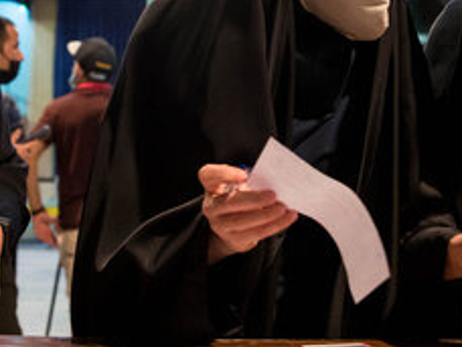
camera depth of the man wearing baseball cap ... 3.28 m
